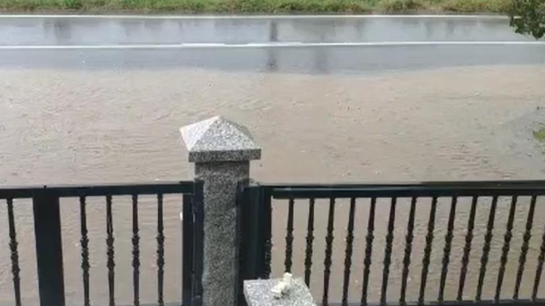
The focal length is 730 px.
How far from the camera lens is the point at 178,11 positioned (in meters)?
17.8

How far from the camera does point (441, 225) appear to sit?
7170mm

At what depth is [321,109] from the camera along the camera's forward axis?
35.4ft

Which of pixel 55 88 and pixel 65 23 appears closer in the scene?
pixel 55 88

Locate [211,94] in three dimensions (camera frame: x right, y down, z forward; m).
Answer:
(-0.94, -0.91, 11.27)

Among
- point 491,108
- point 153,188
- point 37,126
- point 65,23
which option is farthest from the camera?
point 65,23

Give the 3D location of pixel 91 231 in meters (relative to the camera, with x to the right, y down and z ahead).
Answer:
(-1.69, 0.74, 6.73)

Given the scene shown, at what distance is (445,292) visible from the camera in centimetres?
611

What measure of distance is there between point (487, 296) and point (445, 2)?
582 inches

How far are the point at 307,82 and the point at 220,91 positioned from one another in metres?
1.65

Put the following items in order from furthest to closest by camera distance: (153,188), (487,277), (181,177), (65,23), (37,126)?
(65,23) → (37,126) → (181,177) → (487,277) → (153,188)

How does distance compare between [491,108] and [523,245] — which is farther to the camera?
[491,108]

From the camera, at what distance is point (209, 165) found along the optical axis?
161 inches

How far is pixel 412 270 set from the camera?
6432mm

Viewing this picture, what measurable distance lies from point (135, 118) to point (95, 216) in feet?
10.2

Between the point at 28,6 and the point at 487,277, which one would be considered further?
the point at 28,6

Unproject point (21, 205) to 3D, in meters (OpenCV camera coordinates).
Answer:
(-2.49, 0.52, 7.10)

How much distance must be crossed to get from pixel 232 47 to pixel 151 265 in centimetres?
875

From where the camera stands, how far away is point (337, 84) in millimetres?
12284

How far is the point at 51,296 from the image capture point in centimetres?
420

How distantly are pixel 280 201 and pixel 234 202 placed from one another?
3.00 metres

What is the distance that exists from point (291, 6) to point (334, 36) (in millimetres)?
2986

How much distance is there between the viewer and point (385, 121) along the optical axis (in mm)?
10309
